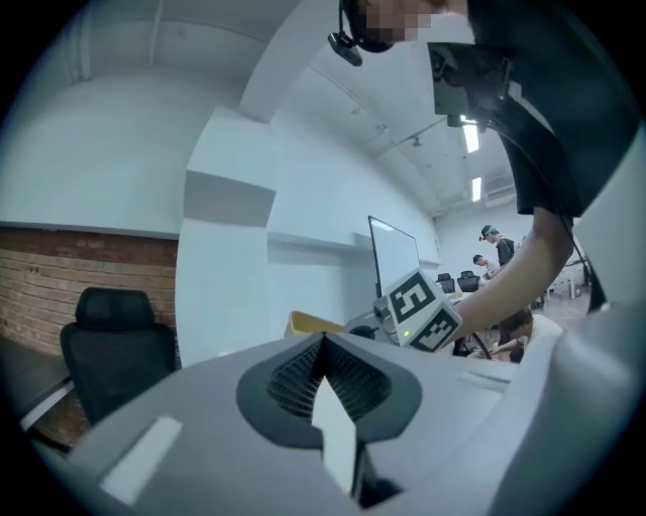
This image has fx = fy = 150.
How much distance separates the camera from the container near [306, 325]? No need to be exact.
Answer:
It's 0.3 meters away.
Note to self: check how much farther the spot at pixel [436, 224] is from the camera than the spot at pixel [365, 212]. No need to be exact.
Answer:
Depth difference is 2.2 meters.
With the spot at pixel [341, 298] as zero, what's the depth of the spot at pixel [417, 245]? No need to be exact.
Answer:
1.1 meters.
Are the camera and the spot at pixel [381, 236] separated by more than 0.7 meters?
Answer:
Yes
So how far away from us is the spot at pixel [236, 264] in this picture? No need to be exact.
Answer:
Roughly 0.6 meters.
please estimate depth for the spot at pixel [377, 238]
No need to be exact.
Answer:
The camera is 1.2 meters from the spot at pixel [377, 238].
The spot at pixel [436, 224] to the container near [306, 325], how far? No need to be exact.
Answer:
I get 4.8 meters.
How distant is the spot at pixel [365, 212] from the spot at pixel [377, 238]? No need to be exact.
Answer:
It comes to 0.4 meters.
